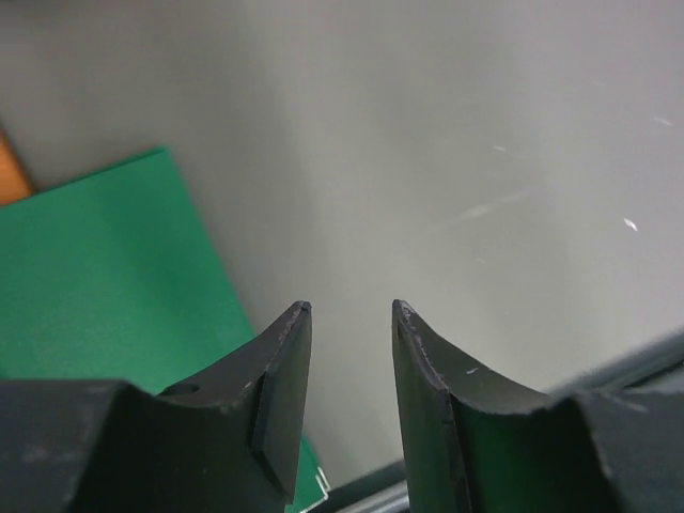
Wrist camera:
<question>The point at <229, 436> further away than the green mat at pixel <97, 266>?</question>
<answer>No</answer>
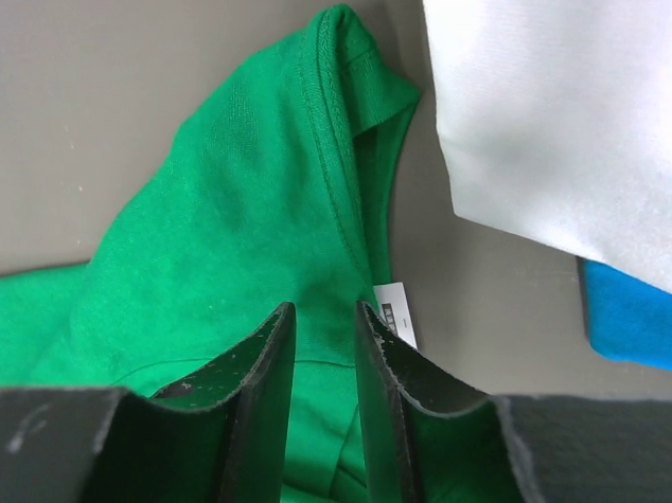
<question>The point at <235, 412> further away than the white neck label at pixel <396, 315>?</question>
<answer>No</answer>
